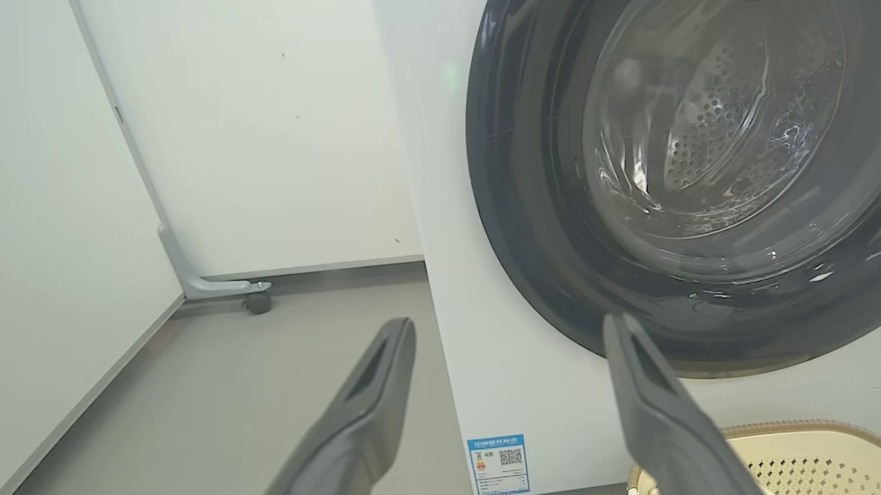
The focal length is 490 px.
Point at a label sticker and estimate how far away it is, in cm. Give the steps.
Location: (497, 454)
Edges: (473, 469), (525, 463)
Size in pixels = sqrt((525 - 473)^2 + (469 - 463)^2) = 52 px
Physical size ≈ 6.4 cm
Distance = focal length * physical size / size in pixels = 490 * 6.4 / 52 = 60.3 cm
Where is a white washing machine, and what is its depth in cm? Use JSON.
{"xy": [726, 82], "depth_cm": 44.7}
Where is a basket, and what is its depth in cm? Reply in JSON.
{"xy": [832, 469], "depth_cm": 53.6}
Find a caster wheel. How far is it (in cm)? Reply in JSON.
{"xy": [255, 301], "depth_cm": 117.1}
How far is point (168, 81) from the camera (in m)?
0.95
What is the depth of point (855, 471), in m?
0.52
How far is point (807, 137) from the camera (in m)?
0.47
